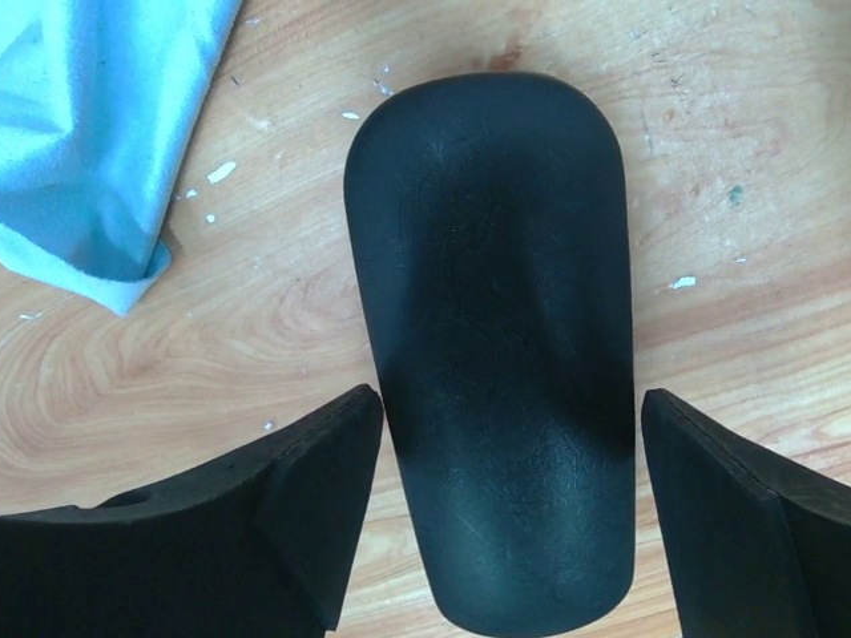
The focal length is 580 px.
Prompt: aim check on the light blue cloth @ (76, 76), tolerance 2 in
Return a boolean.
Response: false

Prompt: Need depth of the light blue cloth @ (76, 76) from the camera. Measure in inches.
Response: Along the camera's viewing axis, the light blue cloth @ (76, 76) is 4.9 in out.

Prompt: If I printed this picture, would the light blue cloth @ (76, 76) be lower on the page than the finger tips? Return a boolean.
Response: False.

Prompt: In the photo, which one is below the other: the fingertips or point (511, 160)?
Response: In the photo, the fingertips are below point (511, 160).

